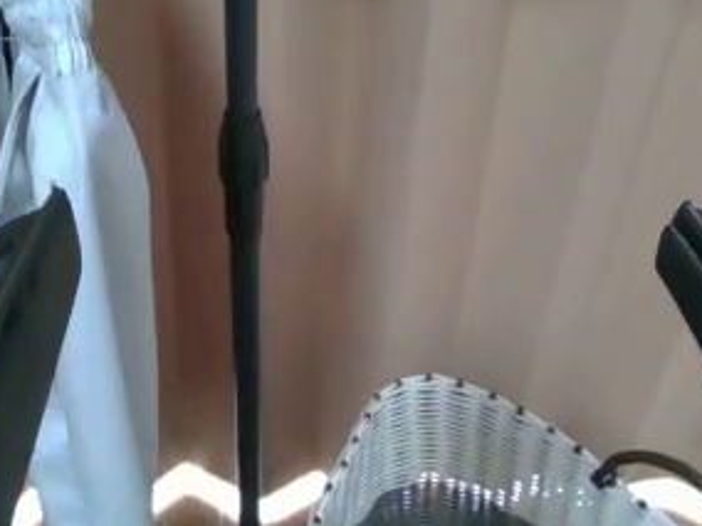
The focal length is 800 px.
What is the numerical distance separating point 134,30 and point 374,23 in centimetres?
21.4

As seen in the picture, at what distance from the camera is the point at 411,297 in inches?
39.03

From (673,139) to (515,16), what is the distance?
0.27 metres

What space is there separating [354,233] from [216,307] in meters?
0.18

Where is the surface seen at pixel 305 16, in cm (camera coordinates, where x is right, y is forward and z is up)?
(-4.1, 71.3, 21.9)

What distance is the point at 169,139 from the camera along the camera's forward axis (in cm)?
76.7

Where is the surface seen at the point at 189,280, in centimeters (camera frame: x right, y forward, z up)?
(-18.1, 89.5, -1.9)

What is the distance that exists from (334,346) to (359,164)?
0.28 metres

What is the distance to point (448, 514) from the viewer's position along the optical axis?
2.790 feet

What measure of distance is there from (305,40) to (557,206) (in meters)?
0.38

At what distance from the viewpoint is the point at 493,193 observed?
0.91 metres

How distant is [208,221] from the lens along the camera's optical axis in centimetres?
85.0

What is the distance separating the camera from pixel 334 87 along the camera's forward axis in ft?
2.53

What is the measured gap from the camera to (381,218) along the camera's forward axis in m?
0.90

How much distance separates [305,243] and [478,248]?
0.21 m

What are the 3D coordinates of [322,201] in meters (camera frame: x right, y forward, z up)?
(-0.031, 0.863, 0.066)

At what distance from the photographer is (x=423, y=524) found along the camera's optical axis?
0.87 metres

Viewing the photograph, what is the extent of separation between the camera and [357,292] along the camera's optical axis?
96.5 centimetres
